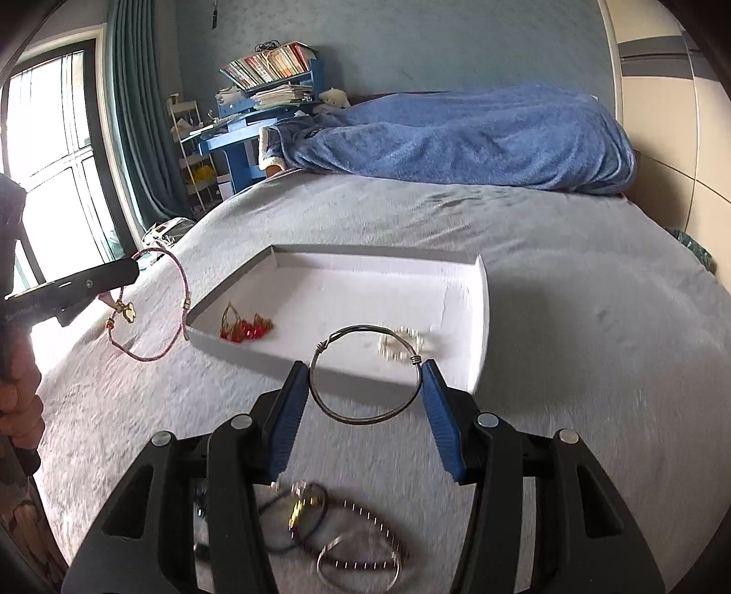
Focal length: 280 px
- Estimate the distance from the camera to pixel (282, 529). Give it in cm.
- 13 cm.
- Which of these is closer to the viewer: pixel (209, 308) or pixel (299, 98)?
- Pixel (209, 308).
- Could you estimate how far pixel (455, 411) is from the camera, in cm?
- 8 cm.
- Tell me the distance between pixel (455, 411) and pixel (282, 529). Give it in cm.
- 14 cm.
- the depth at pixel (387, 324), in cm?
- 28 cm.
- If I'm looking through this camera, how far away is pixel (268, 350), in cm?
- 27 cm.
